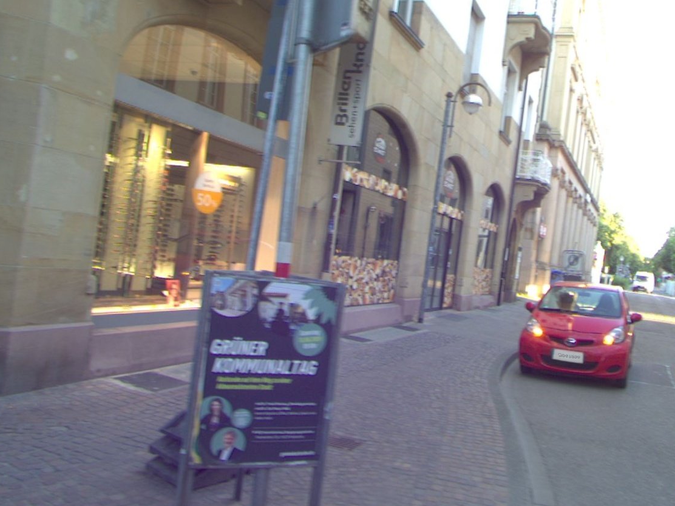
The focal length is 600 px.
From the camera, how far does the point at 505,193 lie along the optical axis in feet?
61.2

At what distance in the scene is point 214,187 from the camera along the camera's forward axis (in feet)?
22.8

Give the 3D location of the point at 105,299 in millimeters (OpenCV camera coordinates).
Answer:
(-2163, 428, 6143)

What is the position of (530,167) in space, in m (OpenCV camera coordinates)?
(7.22, -3.11, 21.65)

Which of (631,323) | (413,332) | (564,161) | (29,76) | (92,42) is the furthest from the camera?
(564,161)

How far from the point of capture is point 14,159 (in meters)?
4.80

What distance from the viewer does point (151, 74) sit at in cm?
943

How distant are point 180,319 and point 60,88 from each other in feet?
8.45

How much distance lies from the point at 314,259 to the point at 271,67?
4822mm

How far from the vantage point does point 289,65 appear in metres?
3.44

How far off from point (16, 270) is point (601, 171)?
5486cm

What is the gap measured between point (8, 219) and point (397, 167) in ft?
27.0

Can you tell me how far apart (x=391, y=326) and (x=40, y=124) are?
24.8 ft

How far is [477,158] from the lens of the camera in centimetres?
1532

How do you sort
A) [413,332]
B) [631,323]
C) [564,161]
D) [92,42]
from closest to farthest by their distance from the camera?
[92,42] → [631,323] → [413,332] → [564,161]

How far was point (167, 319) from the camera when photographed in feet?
21.4

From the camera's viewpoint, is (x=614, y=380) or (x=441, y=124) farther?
(x=441, y=124)

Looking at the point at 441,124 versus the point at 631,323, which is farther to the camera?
the point at 441,124

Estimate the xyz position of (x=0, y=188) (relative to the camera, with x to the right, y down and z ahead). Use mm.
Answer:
(-2403, -445, 4806)

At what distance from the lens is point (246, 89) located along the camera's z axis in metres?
8.94

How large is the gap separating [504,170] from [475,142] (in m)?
3.57

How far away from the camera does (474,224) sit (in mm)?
15751

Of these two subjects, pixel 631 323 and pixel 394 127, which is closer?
pixel 631 323
